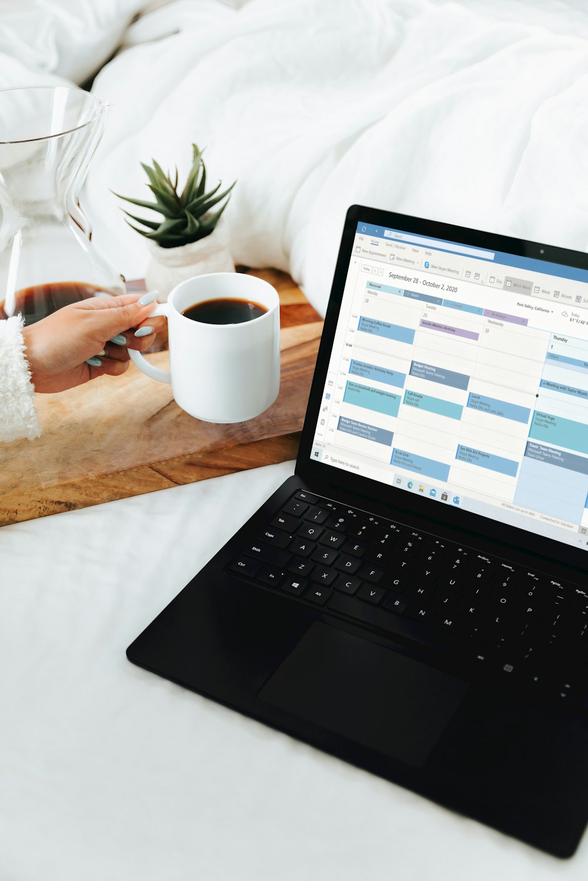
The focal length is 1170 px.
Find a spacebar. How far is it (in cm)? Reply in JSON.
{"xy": [390, 622], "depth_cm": 75.4}
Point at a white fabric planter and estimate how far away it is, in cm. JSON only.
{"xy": [188, 261], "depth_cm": 99.4}
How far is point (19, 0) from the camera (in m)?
1.248
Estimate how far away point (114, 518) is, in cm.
85.9
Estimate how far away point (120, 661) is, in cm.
75.2
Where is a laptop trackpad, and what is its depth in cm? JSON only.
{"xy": [366, 693], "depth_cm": 71.6}
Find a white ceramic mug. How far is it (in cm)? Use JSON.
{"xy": [220, 350], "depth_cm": 84.9}
